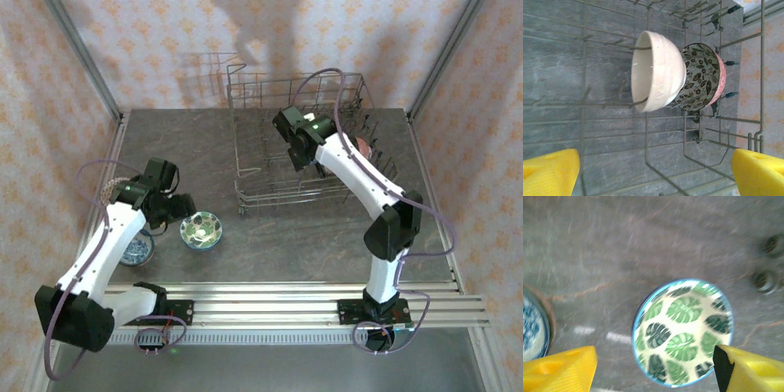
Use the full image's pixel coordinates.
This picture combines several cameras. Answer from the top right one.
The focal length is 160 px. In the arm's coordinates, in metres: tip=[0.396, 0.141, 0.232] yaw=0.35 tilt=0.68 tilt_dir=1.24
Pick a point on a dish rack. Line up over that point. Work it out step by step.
Dish rack: pixel (645, 135)
Going straight down, the gripper lands at: (600, 122)
Gap right in the image ≈ 0.090 m
Gap up in the image ≈ -0.030 m
Image right, in the arm's axes = (cos(yaw), sin(yaw)) = (cos(0.35), sin(0.35)) = (0.939, 0.343)
Image up, in the arm's axes = (-sin(yaw), cos(yaw)) = (-0.343, 0.939)
Move = gap right × image right + gap up × image up = 0.090 × (0.939, 0.343) + (-0.030) × (-0.343, 0.939) = (0.095, 0.003) m
Goal = tip + move = (0.396, 0.141) + (0.095, 0.003) = (0.491, 0.144) m
Distance to move = √(0.095² + 0.003²) = 0.095 m
Lined up already (within 0.02 m)? 0.095 ≥ 0.02, so no
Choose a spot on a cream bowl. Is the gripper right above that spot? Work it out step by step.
Cream bowl: pixel (658, 77)
Going straight down, the gripper lands at: (600, 122)
Gap right in the image ≈ 0.043 m
Gap up in the image ≈ 0.063 m
Image right, in the arm's axes = (cos(yaw), sin(yaw)) = (cos(0.35), sin(0.35)) = (0.939, 0.343)
Image up, in the arm's axes = (-sin(yaw), cos(yaw)) = (-0.343, 0.939)
Move = gap right × image right + gap up × image up = 0.043 × (0.939, 0.343) + 0.063 × (-0.343, 0.939) = (0.019, 0.074) m
Goal = tip + move = (0.396, 0.141) + (0.019, 0.074) = (0.415, 0.215) m
Distance to move = √(0.019² + 0.074²) = 0.076 m
Lined up (within 0.02 m)? 0.076 ≥ 0.02, so no
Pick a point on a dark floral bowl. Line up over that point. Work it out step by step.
Dark floral bowl: pixel (702, 77)
Going straight down, the gripper lands at: (600, 122)
Gap right in the image ≈ 0.182 m
Gap up in the image ≈ 0.086 m
Image right, in the arm's axes = (cos(yaw), sin(yaw)) = (cos(0.35), sin(0.35)) = (0.939, 0.343)
Image up, in the arm's axes = (-sin(yaw), cos(yaw)) = (-0.343, 0.939)
Move = gap right × image right + gap up × image up = 0.182 × (0.939, 0.343) + 0.086 × (-0.343, 0.939) = (0.141, 0.143) m
Goal = tip + move = (0.396, 0.141) + (0.141, 0.143) = (0.537, 0.284) m
Distance to move = √(0.141² + 0.143²) = 0.201 m
Lined up already (within 0.02 m)? 0.201 ≥ 0.02, so no
